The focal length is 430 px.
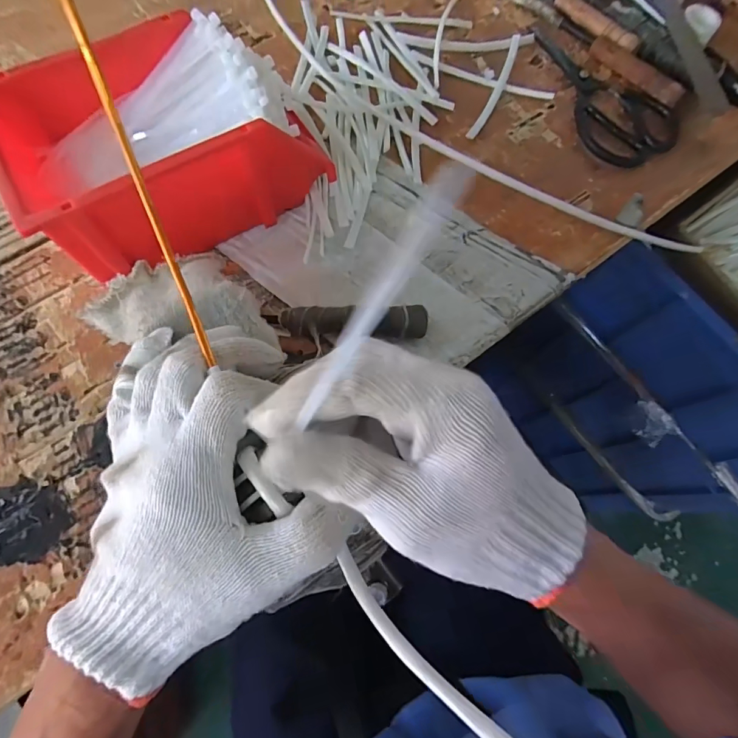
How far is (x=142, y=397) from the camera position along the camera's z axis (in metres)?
0.226

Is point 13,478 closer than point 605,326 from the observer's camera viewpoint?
Yes

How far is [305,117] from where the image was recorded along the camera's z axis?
486 mm

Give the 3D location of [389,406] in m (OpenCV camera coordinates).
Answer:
(0.008, 0.015, 0.171)

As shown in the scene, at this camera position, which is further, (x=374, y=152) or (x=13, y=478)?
(x=374, y=152)

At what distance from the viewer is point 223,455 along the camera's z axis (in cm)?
19.3

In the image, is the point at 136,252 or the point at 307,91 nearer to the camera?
the point at 136,252

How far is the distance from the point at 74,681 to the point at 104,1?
2.386 ft

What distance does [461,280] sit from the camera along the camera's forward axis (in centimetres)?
43.4

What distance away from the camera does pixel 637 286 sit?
615 mm

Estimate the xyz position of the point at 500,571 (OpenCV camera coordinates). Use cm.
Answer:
(5.3, 8.2, 17.5)

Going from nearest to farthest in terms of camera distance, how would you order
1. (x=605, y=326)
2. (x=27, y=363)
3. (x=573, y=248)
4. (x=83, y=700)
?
1. (x=83, y=700)
2. (x=27, y=363)
3. (x=573, y=248)
4. (x=605, y=326)

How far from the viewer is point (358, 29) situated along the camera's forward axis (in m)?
0.538

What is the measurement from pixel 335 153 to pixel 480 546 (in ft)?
1.408

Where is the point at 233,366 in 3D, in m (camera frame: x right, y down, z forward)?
(-0.073, -0.001, 0.234)

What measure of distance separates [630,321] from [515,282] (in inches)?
13.18

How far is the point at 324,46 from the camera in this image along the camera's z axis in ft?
1.733

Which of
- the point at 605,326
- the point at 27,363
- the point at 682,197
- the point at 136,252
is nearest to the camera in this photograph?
the point at 136,252

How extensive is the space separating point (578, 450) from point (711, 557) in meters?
0.524

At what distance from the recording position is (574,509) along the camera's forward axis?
186mm

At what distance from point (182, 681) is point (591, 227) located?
1.170m

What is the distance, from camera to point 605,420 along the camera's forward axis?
2.877 ft

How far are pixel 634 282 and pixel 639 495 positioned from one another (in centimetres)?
54.3
